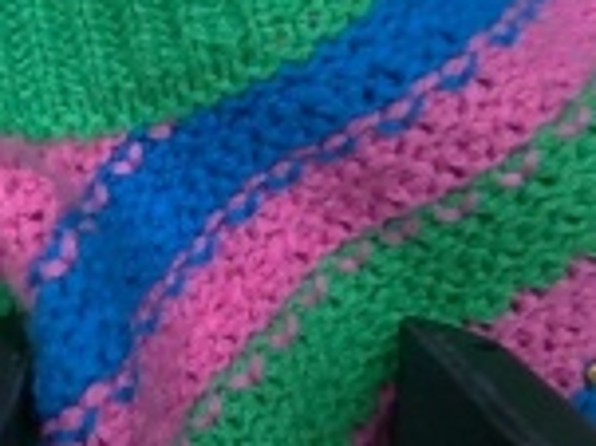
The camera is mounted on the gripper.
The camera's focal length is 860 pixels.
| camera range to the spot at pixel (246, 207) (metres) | 0.089 |
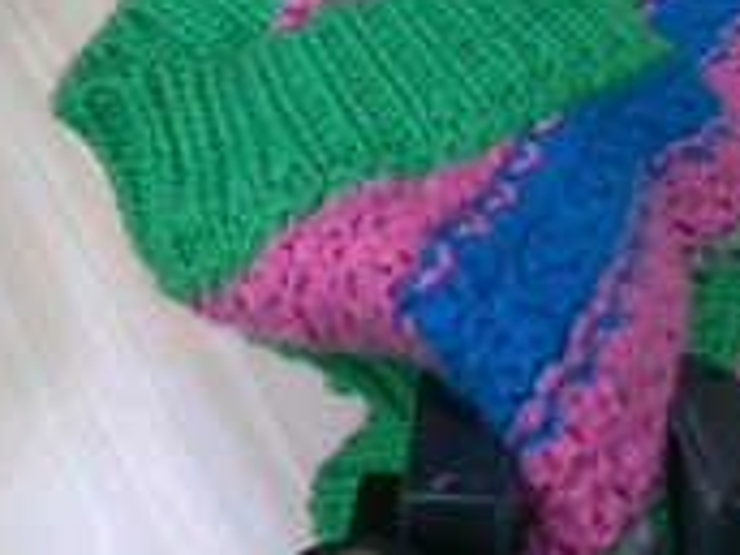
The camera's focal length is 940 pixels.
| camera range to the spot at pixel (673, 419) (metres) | 0.082 |
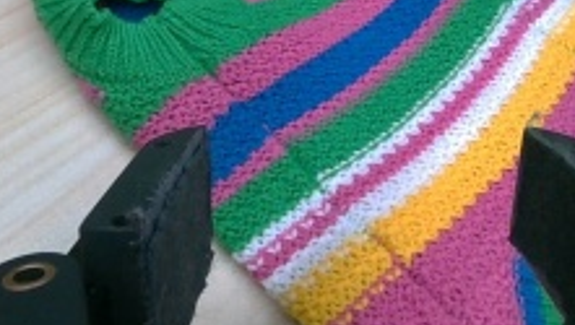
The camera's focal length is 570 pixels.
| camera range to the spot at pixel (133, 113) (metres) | 0.166 |
